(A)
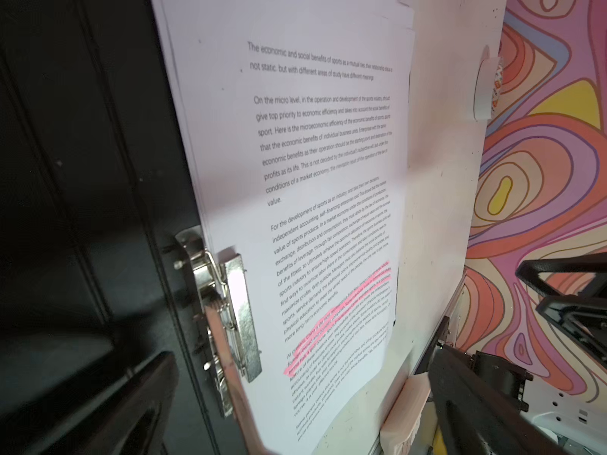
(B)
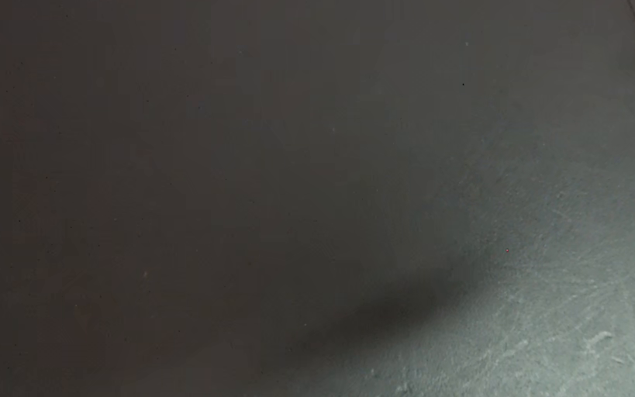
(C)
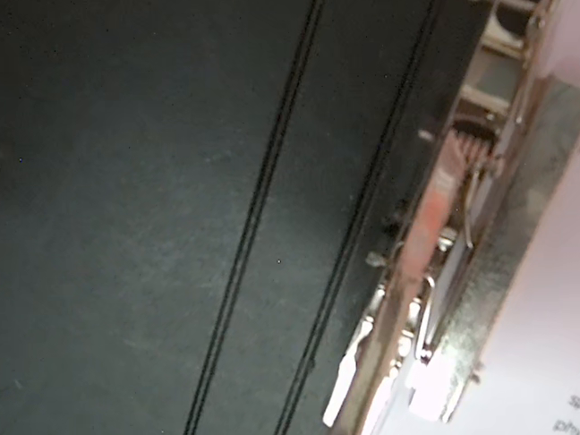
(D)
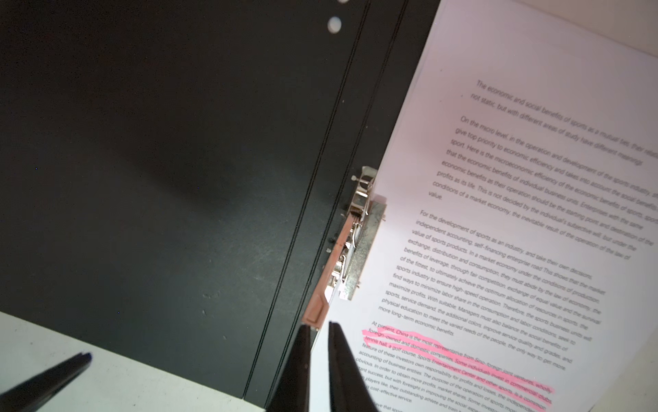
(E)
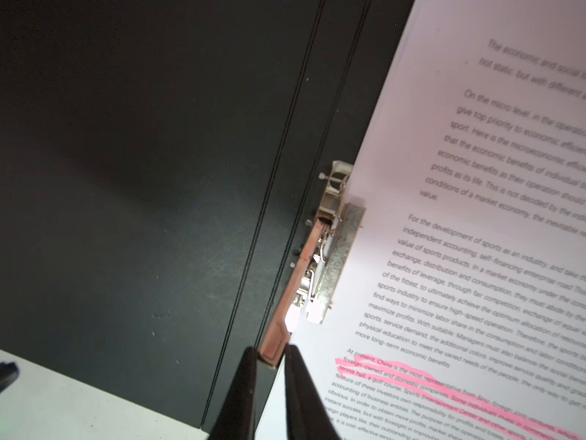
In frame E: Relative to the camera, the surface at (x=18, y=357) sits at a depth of 176 mm.
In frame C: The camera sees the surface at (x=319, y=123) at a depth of 115 mm.
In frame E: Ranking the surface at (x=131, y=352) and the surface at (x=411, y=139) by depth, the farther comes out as the surface at (x=131, y=352).
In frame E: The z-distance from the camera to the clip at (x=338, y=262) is 145 mm.
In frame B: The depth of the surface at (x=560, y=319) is 145 mm.
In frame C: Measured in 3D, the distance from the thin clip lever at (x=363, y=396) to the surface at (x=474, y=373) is 27 mm.
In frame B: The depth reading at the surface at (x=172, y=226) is 152 mm.
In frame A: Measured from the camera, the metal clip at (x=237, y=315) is 125 mm away.
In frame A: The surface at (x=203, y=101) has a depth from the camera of 97 mm.
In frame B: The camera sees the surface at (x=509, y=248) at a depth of 146 mm.
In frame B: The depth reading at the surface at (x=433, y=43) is 147 mm.
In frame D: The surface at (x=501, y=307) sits 165 mm from the camera.
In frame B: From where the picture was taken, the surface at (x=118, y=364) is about 154 mm away.
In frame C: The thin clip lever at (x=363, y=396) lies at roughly 120 mm from the camera.
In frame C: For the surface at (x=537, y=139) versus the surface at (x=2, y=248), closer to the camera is the surface at (x=537, y=139).
